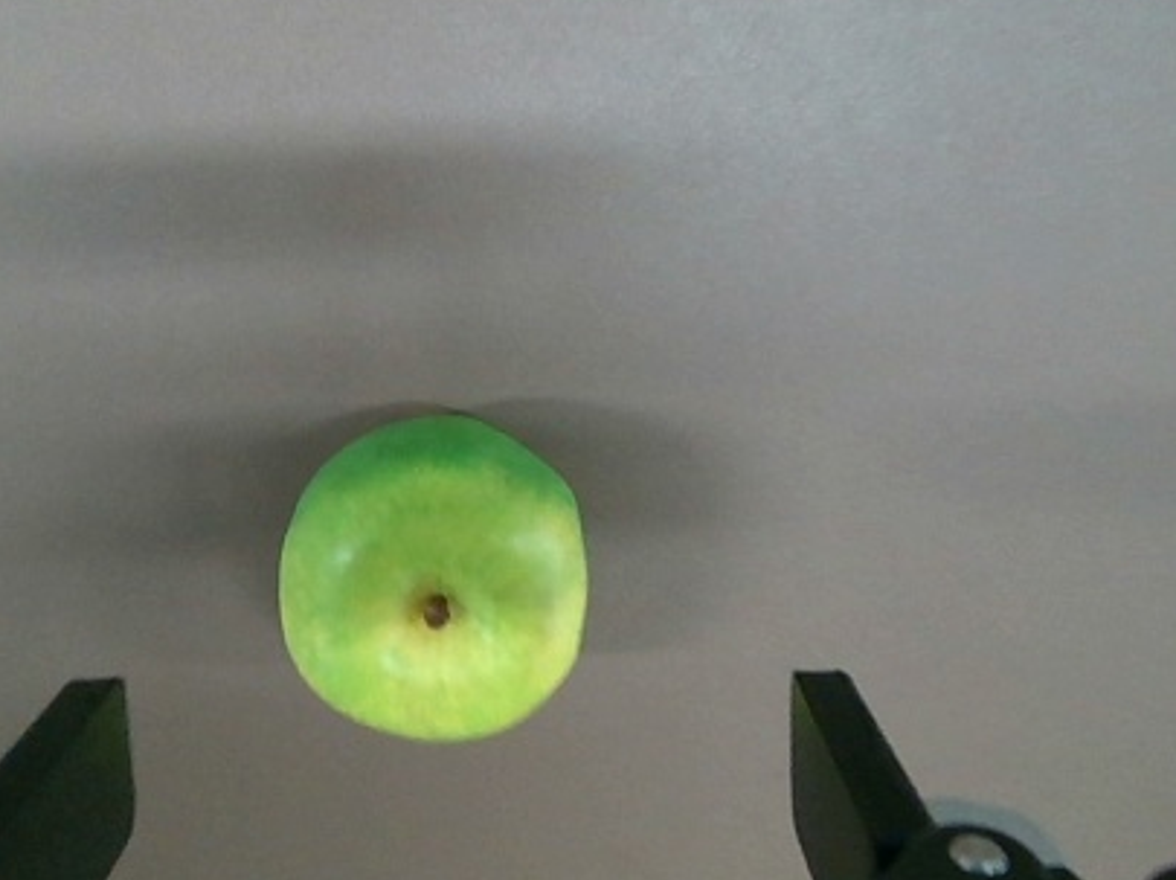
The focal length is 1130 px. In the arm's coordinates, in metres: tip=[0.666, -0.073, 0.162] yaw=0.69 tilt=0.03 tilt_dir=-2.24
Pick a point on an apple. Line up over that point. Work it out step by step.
Apple: pixel (434, 556)
Spot straight below the gripper: (500, 473)
Error right in the image ≈ -0.015 m
Error up in the image ≈ -0.017 m
Image right, in the arm's axes = (cos(yaw), sin(yaw)) = (cos(0.69), sin(0.69)) = (0.771, 0.637)
Image up, in the arm's axes = (-sin(yaw), cos(yaw)) = (-0.637, 0.771)
Move = error right × image right + error up × image up = -0.015 × (0.771, 0.637) + (-0.017) × (-0.637, 0.771) = (-0.001, -0.023) m
Target = tip + move = (0.666, -0.073) + (-0.001, -0.023) = (0.665, -0.096) m
Distance to move = √((-0.001)² + (-0.023)²) = 0.023 m
Already lined up (within 0.02 m)? 0.023 ≥ 0.02, so no
